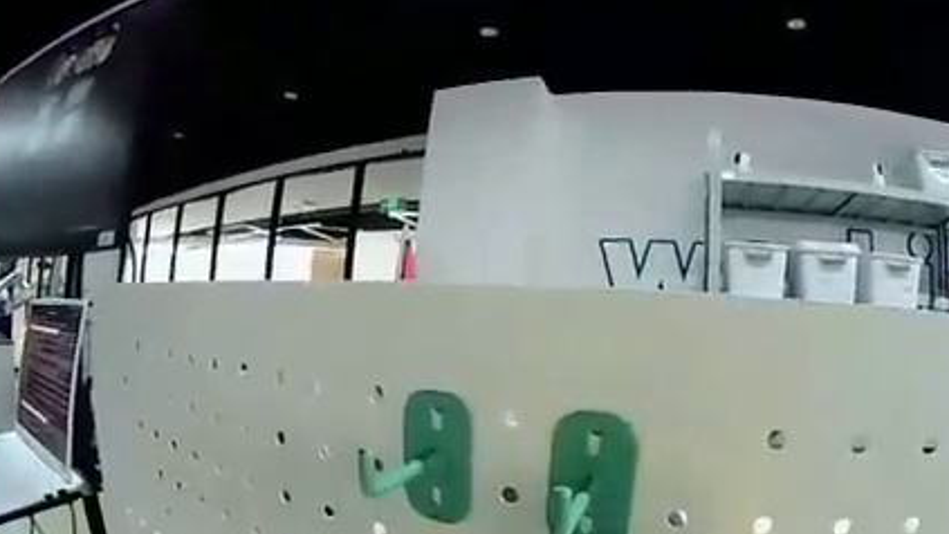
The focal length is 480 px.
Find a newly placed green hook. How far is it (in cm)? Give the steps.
Pixel: (588, 481)
Edges: (549, 477), (634, 486)
Size in the image = sqrt((634 - 549)^2 + (486 - 477)^2) = 85 px
Physical size: about 2.5 cm
Distance = focal length * physical size / size in the image = 480 * 2.5 / 85 = 14.1 cm
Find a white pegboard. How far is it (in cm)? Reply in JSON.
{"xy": [869, 521], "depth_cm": 10.8}
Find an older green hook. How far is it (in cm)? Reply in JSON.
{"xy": [427, 454], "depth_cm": 15.0}
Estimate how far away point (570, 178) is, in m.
2.615
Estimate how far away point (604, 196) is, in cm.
256.2
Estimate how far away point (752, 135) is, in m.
2.288
